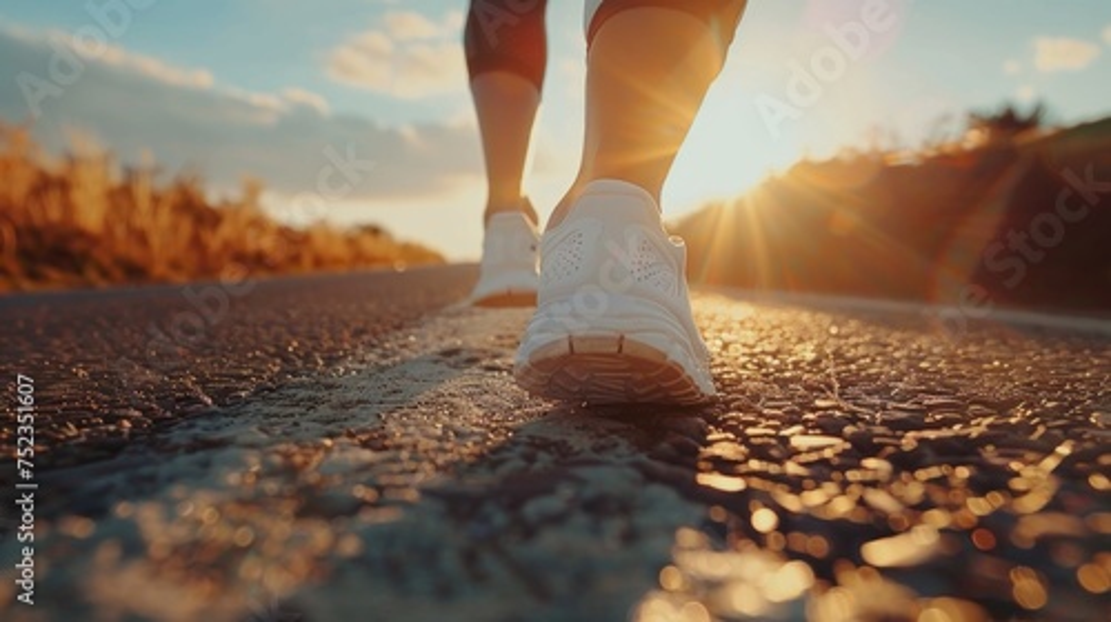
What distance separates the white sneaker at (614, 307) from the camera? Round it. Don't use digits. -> fifty-four centimetres
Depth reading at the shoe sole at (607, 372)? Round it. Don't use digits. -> fifty-four centimetres
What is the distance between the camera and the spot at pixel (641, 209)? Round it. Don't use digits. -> sixty centimetres
